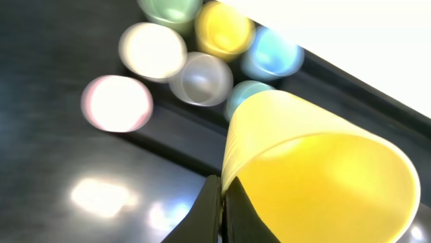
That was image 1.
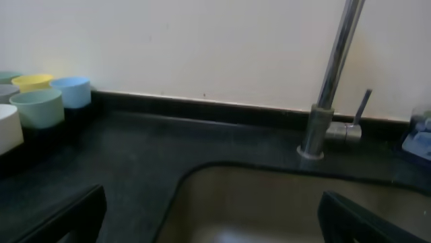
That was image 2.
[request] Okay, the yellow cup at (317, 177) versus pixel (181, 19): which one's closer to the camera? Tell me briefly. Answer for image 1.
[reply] The yellow cup at (317, 177) is the nearer one.
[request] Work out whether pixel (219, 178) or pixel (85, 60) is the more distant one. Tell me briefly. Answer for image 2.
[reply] The farther one is pixel (85, 60).
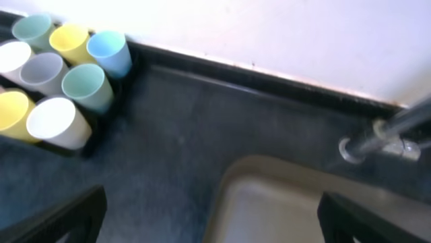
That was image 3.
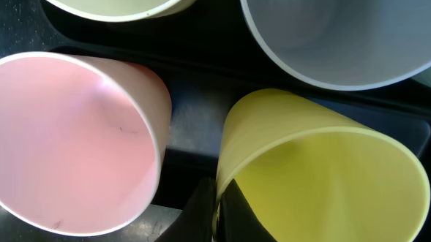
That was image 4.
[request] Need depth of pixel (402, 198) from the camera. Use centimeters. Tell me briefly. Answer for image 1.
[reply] I'd estimate 9.2 cm.
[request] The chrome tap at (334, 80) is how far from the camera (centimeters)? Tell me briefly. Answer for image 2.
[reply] It's roughly 35.4 cm from the lens.
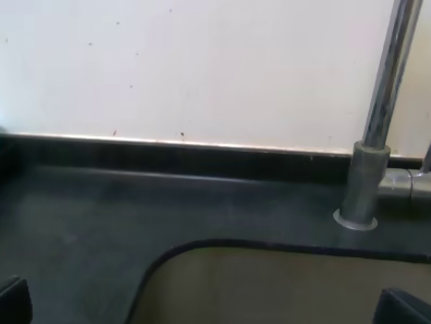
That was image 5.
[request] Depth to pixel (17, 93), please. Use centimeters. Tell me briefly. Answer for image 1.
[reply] It's 35.0 cm away.
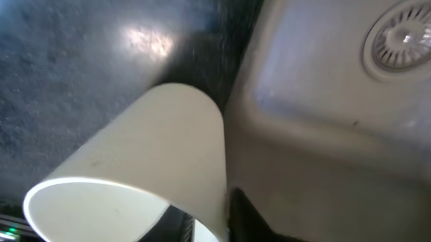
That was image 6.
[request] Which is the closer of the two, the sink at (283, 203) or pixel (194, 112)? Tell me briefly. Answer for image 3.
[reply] The sink at (283, 203) is closer to the camera.
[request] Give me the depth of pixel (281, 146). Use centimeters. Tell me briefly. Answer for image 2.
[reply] It's about 43.3 cm away.
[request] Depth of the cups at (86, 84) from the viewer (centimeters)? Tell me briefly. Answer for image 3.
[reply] It's roughly 42.0 cm from the lens.
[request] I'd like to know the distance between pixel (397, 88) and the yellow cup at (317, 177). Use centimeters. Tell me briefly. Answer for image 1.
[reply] 37.5 cm or so.
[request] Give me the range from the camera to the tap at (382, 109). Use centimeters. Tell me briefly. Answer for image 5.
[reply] It's roughly 36.7 cm from the lens.
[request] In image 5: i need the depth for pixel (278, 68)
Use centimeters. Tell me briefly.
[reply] That's 47.5 cm.
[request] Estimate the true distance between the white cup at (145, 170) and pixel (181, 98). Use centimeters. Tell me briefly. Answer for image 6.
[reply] About 5.5 cm apart.
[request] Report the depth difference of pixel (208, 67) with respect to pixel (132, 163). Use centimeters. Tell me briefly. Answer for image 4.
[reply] Estimated 2.2 cm.
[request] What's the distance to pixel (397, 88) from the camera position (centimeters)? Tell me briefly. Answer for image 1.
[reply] 38.3 cm.
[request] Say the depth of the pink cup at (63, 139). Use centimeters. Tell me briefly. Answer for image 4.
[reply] About 12.7 cm from the camera.
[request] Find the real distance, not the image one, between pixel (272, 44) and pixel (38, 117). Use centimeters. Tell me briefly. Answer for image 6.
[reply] 25.9 cm
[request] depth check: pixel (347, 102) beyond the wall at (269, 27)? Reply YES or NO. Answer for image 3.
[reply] YES.
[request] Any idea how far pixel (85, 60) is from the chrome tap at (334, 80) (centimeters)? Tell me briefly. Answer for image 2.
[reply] Looks like 53.6 cm.
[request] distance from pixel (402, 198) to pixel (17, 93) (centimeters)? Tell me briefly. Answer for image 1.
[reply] They're about 47.9 cm apart.
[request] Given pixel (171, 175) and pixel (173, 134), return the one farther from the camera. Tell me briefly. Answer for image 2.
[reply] pixel (173, 134)
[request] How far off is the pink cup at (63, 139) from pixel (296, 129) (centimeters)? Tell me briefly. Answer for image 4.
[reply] About 12.1 cm, straight-line.
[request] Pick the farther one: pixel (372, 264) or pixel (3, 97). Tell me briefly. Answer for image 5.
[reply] Pixel (3, 97) is the farther one.
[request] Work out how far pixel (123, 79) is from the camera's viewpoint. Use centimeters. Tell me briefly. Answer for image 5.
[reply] That's 50.0 cm.
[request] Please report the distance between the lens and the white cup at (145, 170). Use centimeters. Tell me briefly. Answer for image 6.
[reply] Approximately 7.0 cm.
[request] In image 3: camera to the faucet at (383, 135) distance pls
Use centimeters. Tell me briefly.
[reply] Around 34.4 cm.
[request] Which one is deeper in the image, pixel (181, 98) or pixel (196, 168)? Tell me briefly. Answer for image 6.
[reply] Pixel (181, 98) is the more distant one.
